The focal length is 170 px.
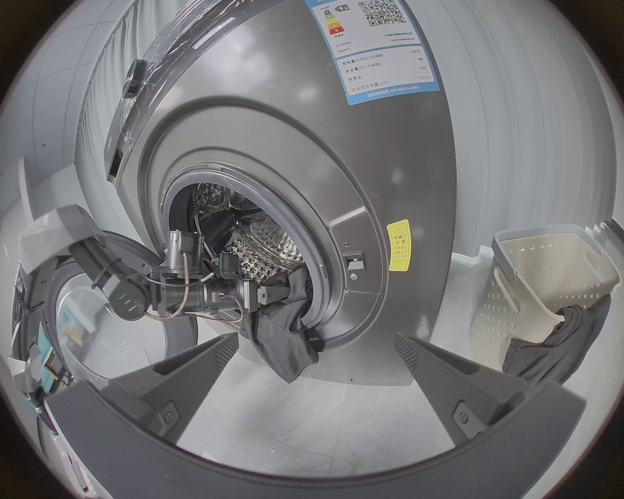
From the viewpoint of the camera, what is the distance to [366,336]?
24.0cm

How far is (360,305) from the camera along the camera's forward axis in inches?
8.25

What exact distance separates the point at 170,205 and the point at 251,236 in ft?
1.330

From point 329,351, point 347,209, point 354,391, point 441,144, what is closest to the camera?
point 441,144

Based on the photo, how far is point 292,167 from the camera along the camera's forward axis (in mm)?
140

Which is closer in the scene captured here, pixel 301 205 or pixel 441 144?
pixel 441 144

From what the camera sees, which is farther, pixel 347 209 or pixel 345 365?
pixel 345 365

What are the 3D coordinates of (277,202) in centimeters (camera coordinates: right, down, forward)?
(-3.5, -4.6, 16.1)

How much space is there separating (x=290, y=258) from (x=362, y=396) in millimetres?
516

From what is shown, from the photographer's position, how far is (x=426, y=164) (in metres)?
0.103

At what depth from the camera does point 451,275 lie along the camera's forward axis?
2.023ft

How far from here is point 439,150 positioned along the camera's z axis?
3.67 inches

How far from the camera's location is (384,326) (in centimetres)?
21.5

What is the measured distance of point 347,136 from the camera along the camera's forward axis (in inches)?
4.29

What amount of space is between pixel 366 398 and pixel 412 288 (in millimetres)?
440

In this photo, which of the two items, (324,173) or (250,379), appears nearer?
(324,173)

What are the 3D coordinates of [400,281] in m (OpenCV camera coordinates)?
(0.095, 0.036, 0.166)

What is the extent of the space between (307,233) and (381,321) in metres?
0.158

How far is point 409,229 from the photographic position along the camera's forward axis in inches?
5.28

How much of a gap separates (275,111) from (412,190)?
0.126m

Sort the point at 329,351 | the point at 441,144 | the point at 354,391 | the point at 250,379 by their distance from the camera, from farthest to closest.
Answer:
the point at 250,379
the point at 354,391
the point at 329,351
the point at 441,144

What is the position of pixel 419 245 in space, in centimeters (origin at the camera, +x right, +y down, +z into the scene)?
(9.8, -0.2, 13.9)

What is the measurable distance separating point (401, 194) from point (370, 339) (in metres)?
0.226
